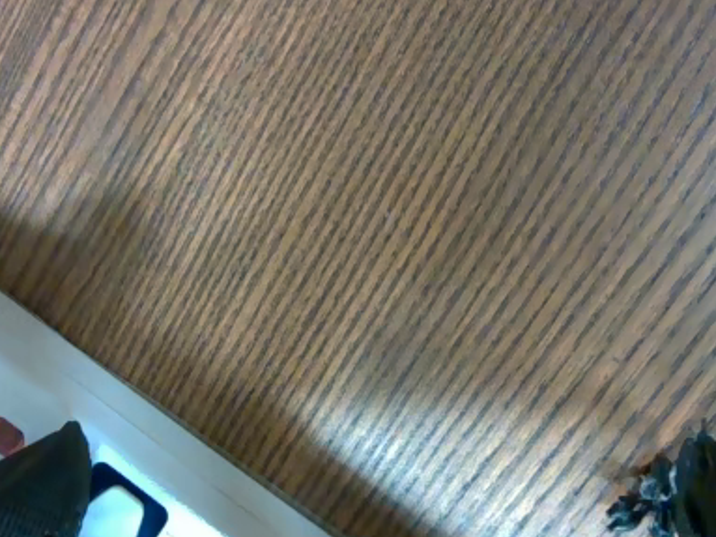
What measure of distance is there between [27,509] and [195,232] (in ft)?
0.17

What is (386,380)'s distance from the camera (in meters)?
0.11

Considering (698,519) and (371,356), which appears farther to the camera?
(371,356)

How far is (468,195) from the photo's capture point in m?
0.10

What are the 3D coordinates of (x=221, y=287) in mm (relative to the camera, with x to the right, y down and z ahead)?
(-25, 3, 115)

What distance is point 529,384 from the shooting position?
0.10 m

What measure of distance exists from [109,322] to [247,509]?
0.04 m

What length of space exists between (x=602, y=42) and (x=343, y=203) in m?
0.05

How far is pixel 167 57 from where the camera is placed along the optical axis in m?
0.11

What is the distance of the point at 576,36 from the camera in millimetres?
95

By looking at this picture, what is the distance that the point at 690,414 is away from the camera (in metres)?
0.10

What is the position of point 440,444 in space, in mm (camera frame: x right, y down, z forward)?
(15, 31, 109)

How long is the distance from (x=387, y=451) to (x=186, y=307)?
46 mm

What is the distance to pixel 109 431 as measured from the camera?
10.7 centimetres

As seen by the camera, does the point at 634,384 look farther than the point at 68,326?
No

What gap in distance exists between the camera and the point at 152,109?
0.11 m

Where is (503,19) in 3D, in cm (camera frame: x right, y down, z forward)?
(2.4, -4.1, 9.7)

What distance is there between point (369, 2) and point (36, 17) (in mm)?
65

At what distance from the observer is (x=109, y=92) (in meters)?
0.11

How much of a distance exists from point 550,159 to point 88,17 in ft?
0.29
